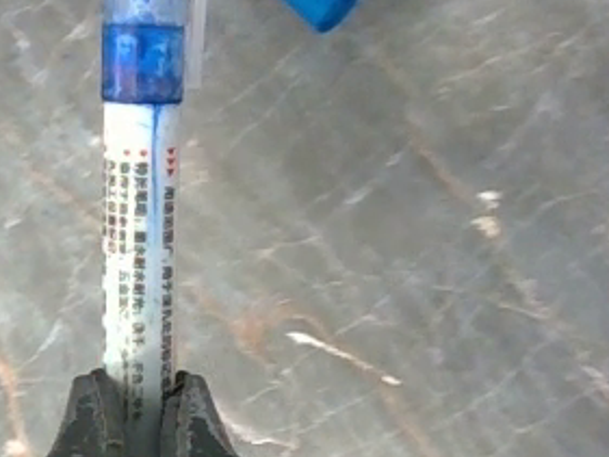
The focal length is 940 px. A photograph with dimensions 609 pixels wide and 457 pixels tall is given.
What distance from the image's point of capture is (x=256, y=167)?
278 mm

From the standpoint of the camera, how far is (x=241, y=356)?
0.910 feet

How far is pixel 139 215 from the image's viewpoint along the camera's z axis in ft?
0.437

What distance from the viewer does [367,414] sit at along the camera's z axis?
26.6 centimetres

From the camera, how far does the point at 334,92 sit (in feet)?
0.892

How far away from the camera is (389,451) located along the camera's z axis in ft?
0.867

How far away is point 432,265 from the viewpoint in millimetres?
263

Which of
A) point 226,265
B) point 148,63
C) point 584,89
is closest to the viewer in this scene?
point 148,63

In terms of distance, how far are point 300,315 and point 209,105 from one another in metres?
0.068

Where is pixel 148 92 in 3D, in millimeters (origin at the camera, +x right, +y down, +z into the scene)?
(-22, -19, 130)

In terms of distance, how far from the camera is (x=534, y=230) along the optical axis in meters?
0.256

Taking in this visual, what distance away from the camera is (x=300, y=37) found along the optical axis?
275 millimetres

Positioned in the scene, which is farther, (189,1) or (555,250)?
(555,250)

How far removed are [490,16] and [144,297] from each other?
0.158 metres

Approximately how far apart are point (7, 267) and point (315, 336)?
0.351ft

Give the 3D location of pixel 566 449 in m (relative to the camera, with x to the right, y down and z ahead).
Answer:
(0.067, 0.058, 0.252)

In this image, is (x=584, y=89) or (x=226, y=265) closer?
(x=584, y=89)

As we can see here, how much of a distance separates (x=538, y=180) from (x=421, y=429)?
0.241 ft

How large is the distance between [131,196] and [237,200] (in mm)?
147

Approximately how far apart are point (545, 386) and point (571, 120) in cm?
6.9

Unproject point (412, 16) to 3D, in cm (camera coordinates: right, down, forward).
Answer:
(2.8, -5.7, 26.6)

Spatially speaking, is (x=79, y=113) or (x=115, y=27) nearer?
(x=115, y=27)

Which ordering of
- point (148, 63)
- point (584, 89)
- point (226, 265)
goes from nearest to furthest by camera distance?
point (148, 63) < point (584, 89) < point (226, 265)
